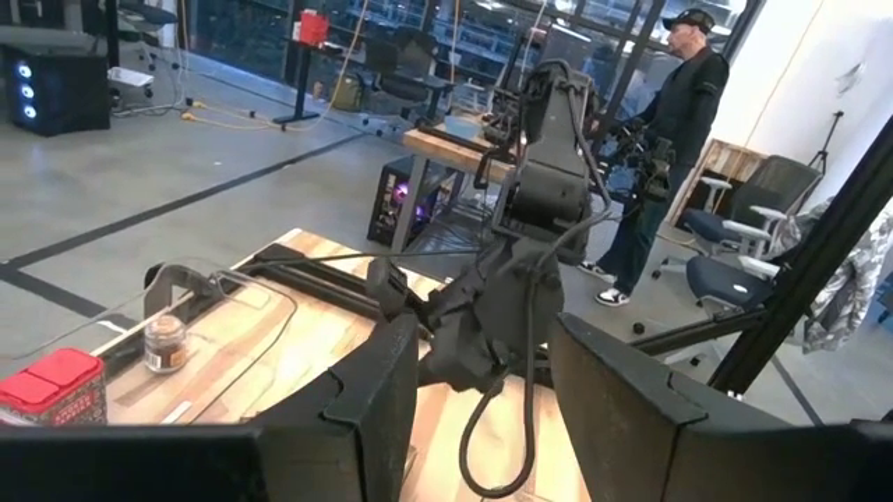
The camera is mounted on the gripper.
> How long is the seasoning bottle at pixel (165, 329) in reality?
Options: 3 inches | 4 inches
3 inches
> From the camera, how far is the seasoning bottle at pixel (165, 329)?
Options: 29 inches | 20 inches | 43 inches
20 inches
